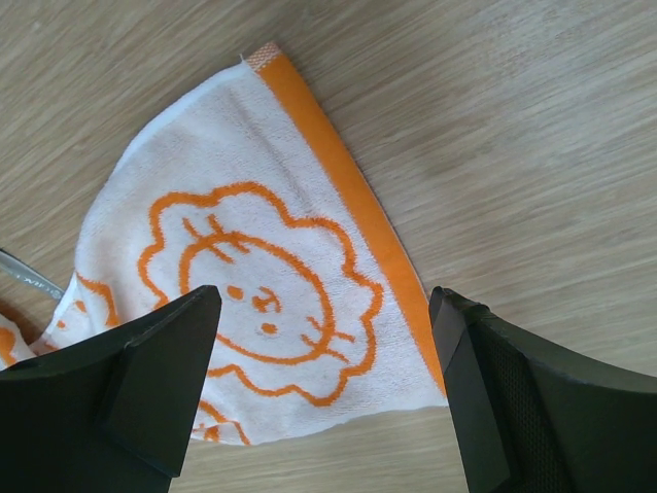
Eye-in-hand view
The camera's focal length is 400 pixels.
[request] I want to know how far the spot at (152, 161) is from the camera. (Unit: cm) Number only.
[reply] 20.7
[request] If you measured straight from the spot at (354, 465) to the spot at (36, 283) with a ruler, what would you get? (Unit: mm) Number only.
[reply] 280
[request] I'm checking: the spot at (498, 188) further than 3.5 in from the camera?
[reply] Yes
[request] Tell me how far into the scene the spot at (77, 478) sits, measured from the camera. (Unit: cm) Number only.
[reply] 7.3
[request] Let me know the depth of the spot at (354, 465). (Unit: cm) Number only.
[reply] 33.3
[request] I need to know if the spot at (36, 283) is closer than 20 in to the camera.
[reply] Yes
